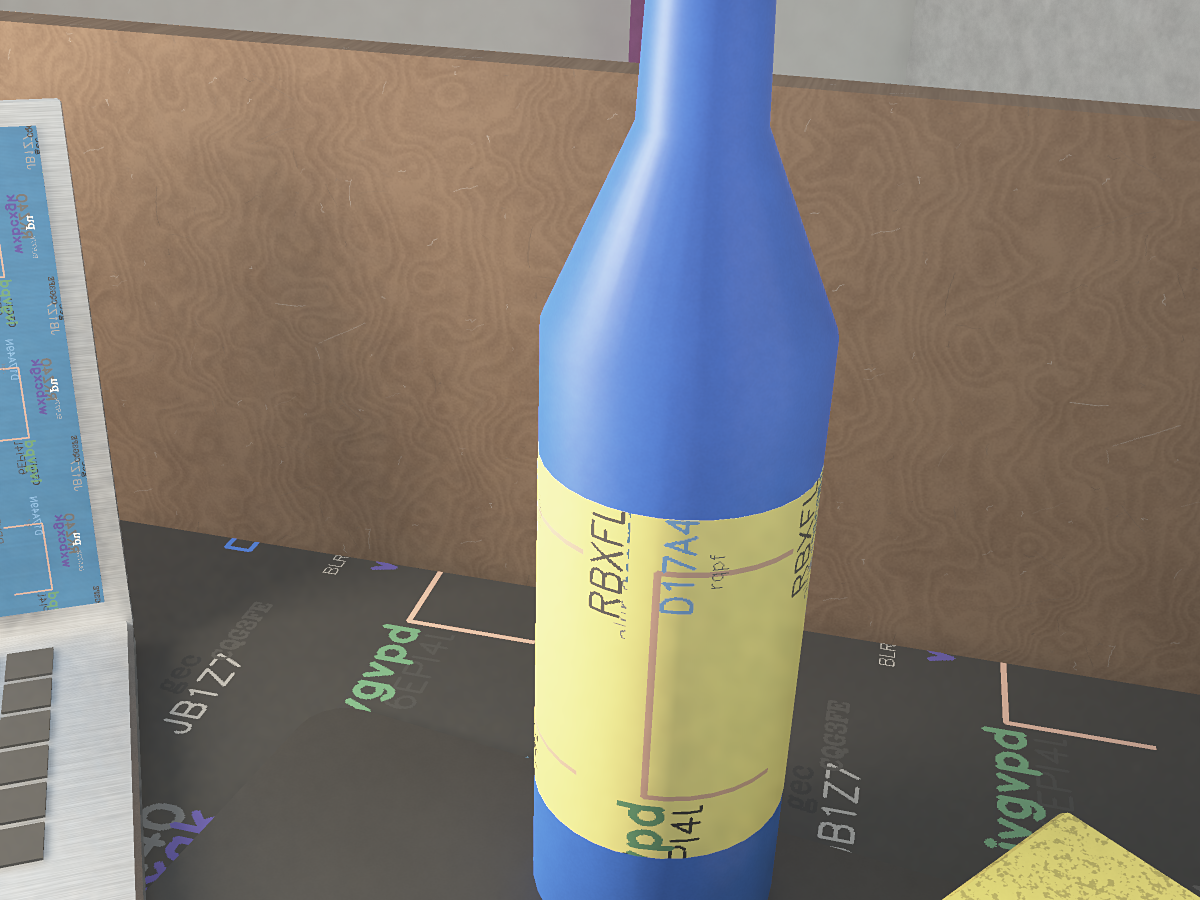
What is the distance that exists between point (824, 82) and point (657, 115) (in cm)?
20.7

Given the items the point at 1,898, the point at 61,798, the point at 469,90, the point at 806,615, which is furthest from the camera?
the point at 806,615

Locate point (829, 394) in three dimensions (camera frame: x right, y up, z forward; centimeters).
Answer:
(5.7, 1.4, 33.4)

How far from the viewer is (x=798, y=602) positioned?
35.7 centimetres

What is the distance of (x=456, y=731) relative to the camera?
48.5 centimetres

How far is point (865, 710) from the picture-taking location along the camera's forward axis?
504 millimetres

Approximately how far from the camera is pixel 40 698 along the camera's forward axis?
1.542 ft

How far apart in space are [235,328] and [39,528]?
0.423 ft

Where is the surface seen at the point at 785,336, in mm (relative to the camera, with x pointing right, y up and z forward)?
(43, 27, 313)

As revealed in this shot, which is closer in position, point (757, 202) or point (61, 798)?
point (757, 202)

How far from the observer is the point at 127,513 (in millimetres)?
645

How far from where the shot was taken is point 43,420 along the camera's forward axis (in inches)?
19.26

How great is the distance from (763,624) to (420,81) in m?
0.274

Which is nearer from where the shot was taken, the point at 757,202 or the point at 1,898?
the point at 757,202

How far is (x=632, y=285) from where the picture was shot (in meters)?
0.309

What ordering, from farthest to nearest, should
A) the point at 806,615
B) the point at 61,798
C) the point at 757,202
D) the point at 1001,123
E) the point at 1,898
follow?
the point at 806,615 → the point at 1001,123 → the point at 61,798 → the point at 1,898 → the point at 757,202

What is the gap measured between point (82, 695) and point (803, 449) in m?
0.288

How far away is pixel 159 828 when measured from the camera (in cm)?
43.8

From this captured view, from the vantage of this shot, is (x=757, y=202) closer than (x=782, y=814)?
Yes

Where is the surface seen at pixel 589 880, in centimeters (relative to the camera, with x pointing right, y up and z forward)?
(-0.3, -12.5, 38.7)

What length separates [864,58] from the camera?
3728 mm

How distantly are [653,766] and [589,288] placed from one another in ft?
0.432

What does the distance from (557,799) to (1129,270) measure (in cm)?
28.0
